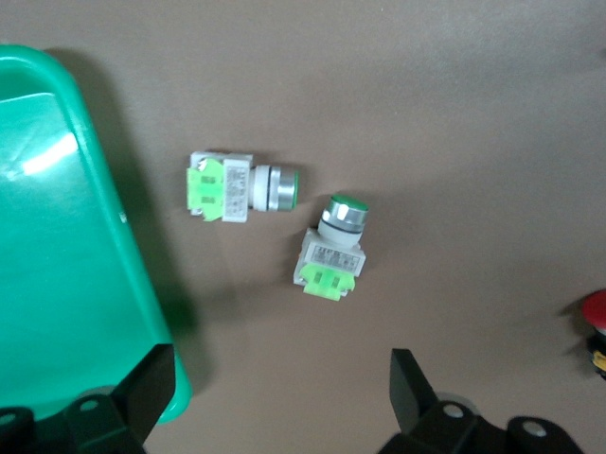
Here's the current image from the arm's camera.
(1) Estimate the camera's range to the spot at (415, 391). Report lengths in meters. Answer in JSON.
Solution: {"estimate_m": 0.117}
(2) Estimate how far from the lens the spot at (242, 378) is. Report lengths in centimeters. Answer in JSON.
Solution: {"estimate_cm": 28.5}
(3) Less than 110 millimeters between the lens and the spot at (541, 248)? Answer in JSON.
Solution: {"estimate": false}
